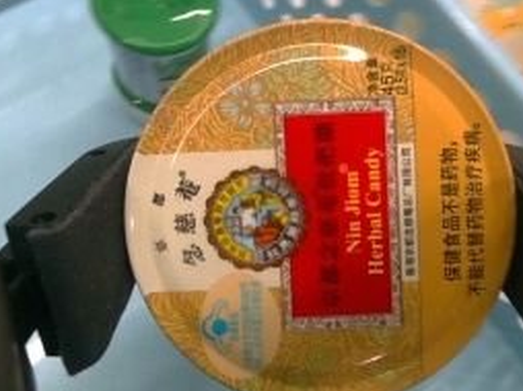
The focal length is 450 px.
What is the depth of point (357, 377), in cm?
7.3
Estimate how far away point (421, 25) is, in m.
0.128
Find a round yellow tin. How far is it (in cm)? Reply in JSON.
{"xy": [322, 215], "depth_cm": 7.2}
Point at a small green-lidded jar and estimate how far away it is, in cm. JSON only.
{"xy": [153, 15], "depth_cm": 13.6}
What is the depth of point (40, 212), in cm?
6.7
